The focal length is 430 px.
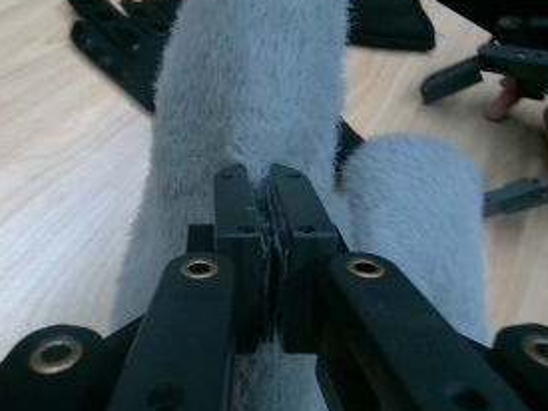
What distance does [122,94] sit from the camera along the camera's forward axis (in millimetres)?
268

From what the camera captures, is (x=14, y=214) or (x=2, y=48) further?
(x=2, y=48)

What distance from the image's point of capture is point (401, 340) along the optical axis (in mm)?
60

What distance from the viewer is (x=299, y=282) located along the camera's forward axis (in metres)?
0.086

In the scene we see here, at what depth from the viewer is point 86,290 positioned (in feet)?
0.662

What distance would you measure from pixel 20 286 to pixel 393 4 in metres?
0.363

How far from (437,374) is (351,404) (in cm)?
2.1

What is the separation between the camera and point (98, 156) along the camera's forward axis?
24.1 centimetres

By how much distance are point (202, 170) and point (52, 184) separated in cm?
13.5

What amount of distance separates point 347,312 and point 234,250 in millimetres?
26

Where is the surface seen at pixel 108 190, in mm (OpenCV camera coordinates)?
(-92, -8, 232)

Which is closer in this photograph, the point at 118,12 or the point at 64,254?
the point at 64,254

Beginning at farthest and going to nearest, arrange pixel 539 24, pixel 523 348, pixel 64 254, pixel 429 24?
pixel 429 24 → pixel 539 24 → pixel 64 254 → pixel 523 348

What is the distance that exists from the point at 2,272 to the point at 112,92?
0.427ft

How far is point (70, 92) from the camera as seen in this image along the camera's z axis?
25.8 cm

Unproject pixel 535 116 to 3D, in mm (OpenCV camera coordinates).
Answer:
(212, -73, 377)

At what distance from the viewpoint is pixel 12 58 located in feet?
0.849

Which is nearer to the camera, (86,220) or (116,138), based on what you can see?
(86,220)

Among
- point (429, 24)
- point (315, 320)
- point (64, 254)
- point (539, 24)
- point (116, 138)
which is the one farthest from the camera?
point (429, 24)

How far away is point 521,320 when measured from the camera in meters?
0.268

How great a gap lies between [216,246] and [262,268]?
0.034ft

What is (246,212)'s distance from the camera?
3.65 inches

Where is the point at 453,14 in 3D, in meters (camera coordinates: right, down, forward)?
(0.170, -0.182, 0.435)
